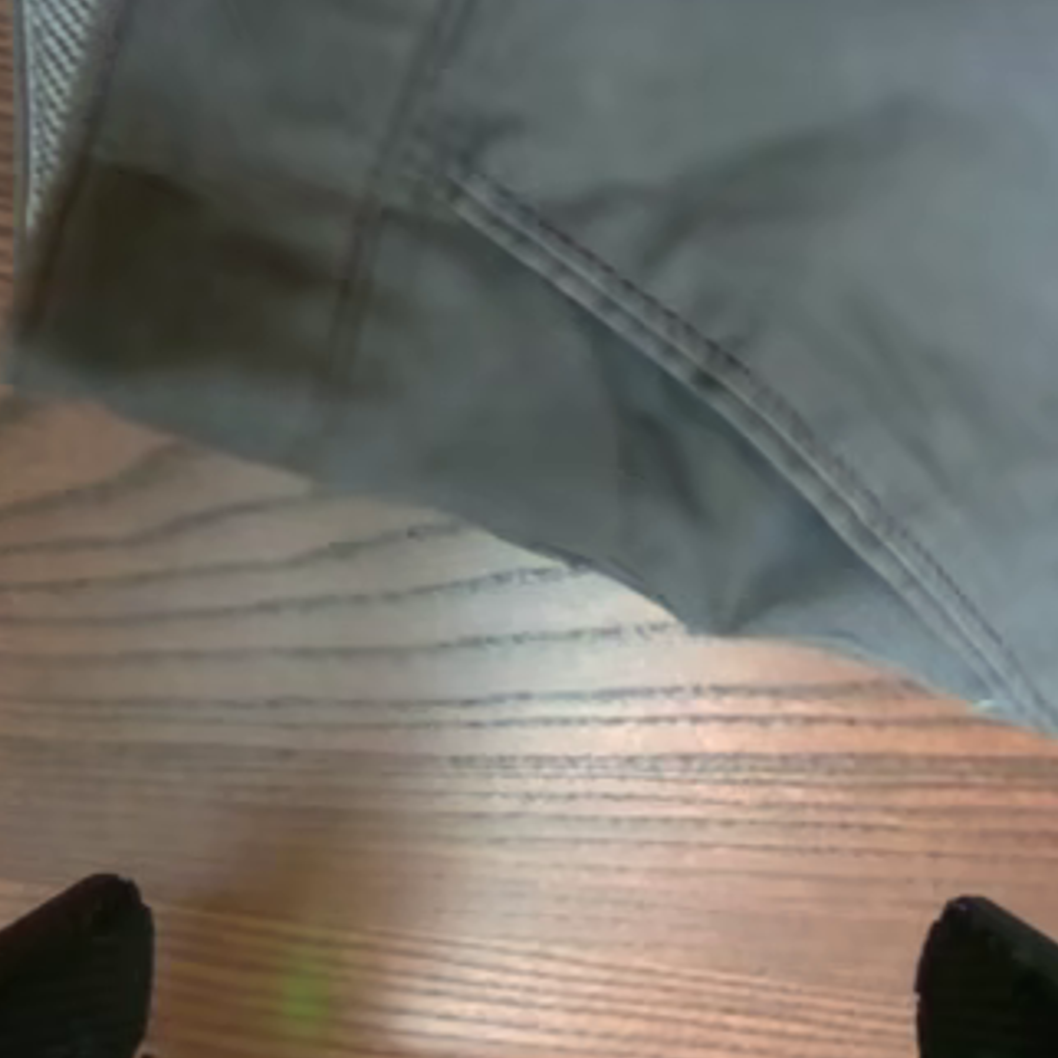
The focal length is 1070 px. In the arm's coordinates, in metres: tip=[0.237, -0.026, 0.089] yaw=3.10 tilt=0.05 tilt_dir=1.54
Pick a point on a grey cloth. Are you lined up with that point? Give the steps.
Grey cloth: at (967, 307)
Going straight down, the gripper lands at: (541, 470)
Error right in the picture ≈ 0.067 m
Error up in the picture ≈ 0.029 m
Picture right, in the arm's axes = (cos(yaw), sin(yaw)) = (cos(3.10), sin(3.10)) = (-0.999, 0.042)
Picture up, in the arm's axes = (-sin(yaw), cos(yaw)) = (-0.042, -0.999)
Move = error right × picture right + error up × picture up = 0.067 × (-0.999, 0.042) + 0.029 × (-0.042, -0.999) = (-0.068, -0.026) m
Goal = tip + move = (0.237, -0.026) + (-0.068, -0.026) = (0.169, -0.052) m
Length of the move = √((-0.068)² + (-0.026)²) = 0.073 m
Lined up (within 0.02 m)? 0.073 ≥ 0.02, so no
